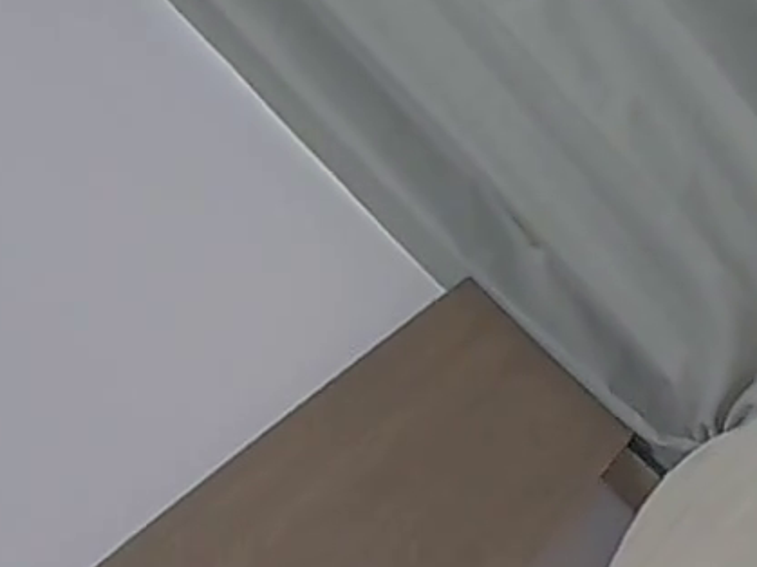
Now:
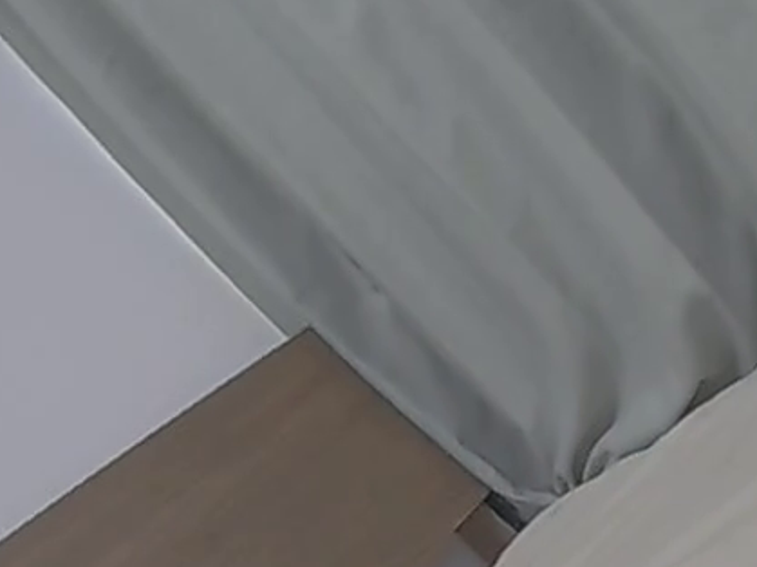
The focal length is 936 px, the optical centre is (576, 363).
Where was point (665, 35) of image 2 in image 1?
out of view
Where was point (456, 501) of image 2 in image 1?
[602, 445]
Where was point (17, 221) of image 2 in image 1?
[188, 172]
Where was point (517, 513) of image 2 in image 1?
[660, 458]
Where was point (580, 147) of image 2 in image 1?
[756, 132]
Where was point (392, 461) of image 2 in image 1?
[547, 406]
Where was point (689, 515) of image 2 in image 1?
out of view
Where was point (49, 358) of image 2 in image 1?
[229, 305]
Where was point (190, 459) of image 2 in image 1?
[369, 403]
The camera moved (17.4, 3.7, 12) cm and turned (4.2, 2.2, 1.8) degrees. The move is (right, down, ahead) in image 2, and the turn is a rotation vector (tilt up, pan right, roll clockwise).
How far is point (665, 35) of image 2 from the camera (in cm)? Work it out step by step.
Same point in image 1: out of view, so can't triangulate
Depth by eye ≈ 100.9 cm
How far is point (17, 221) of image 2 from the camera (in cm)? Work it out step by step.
Same point in image 1: (188, 172)
Lens distortion: too large to triangulate
Depth by eye ≈ 132.1 cm
